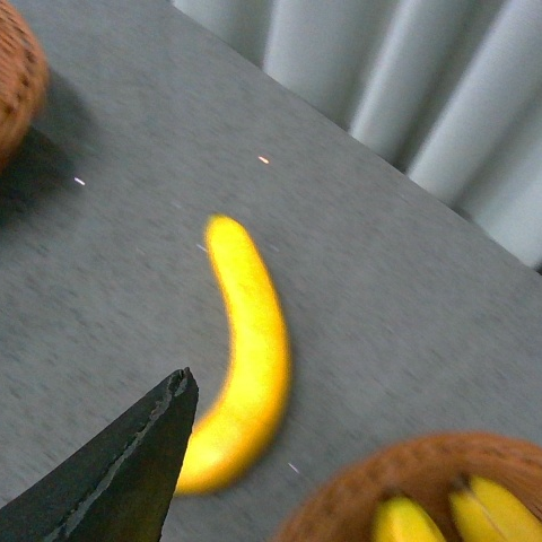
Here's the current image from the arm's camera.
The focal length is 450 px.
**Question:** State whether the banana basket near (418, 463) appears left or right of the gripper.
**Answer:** Right

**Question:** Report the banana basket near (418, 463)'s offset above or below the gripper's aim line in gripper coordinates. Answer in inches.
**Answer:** Down 5 inches

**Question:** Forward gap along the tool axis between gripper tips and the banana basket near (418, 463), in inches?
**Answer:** 3 inches

